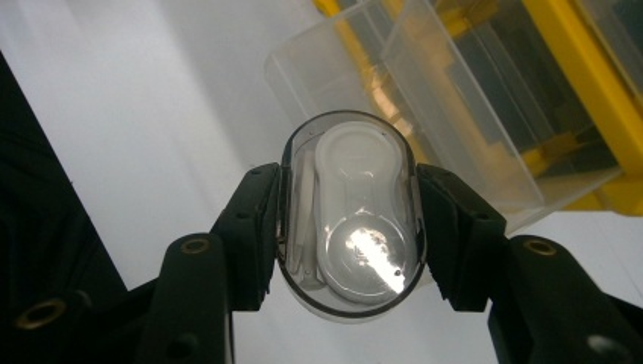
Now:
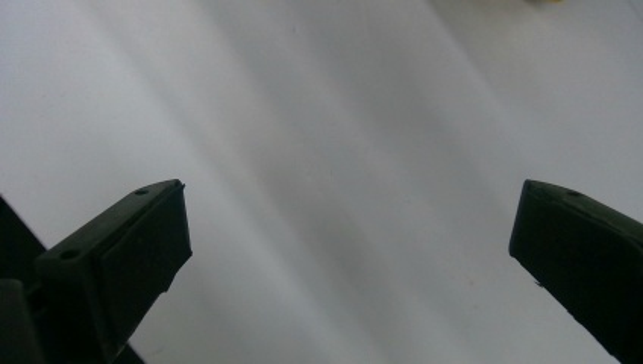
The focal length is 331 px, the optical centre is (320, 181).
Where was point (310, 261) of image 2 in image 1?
[284, 336]
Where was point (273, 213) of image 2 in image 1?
[268, 303]
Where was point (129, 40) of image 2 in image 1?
[206, 193]
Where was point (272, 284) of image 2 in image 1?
[260, 346]
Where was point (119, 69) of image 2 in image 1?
[196, 208]
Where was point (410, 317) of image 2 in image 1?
out of view
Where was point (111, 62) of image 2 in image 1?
[193, 204]
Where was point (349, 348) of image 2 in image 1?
out of view
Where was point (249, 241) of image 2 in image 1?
[251, 318]
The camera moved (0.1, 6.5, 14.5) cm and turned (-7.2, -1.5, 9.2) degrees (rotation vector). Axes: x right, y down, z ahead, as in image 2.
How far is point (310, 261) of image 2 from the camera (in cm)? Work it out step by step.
Match in image 1: (284, 336)
Lens distortion: small
Corrected for the turn = (284, 336) rotated by (7.2, 1.5, -9.2) degrees = (315, 291)
Disparity in y = 291 - 261 = 30 px
Pixels from centre = 291 - 181 = 110 px
Depth = (focal length * move down - pixels from centre * move ahead) / disparity = (331 * 6.5 - 110 * 14.5) / 30 = (2151.5 - 1595) / 30 = 556.5 / 30 = 18.6 cm
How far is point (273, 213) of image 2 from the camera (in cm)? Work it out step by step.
Match in image 1: (268, 303)
Lens distortion: small
Corrected for the turn = (268, 303) rotated by (7.2, 1.5, -9.2) degrees = (295, 263)
Disparity in y = 263 - 213 = 50 px
Pixels from centre = 263 - 181 = 82 px
Depth = (focal length * move down - pixels from centre * move ahead) / disparity = (331 * 6.5 - 82 * 14.5) / 50 = (2151.5 - 1189) / 50 = 962.5 / 50 = 19.2 cm
